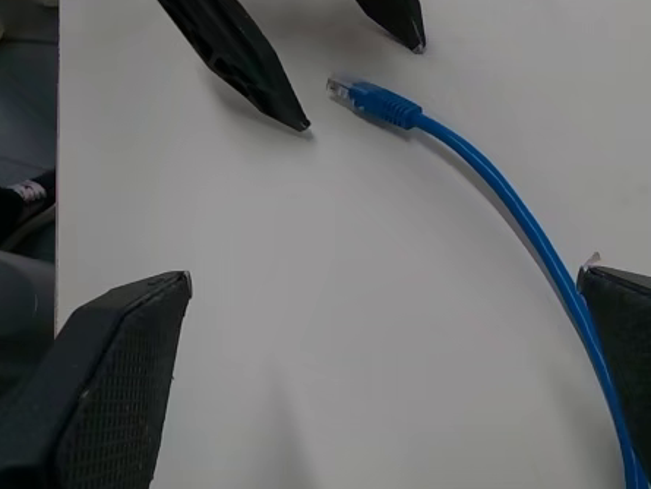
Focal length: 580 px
Which lies at the greater depth: the spot at <458, 214> or the spot at <44, 398>?
the spot at <458, 214>
For this image, is the spot at <562, 306> less than 7 centimetres away from the camera?
no
Of the spot at <480, 311> and the spot at <647, 458>, which sits deeper in the scene?
the spot at <480, 311>
Does the camera see the spot at <465, 182> from a shorter distance than the spot at <104, 412>?
no
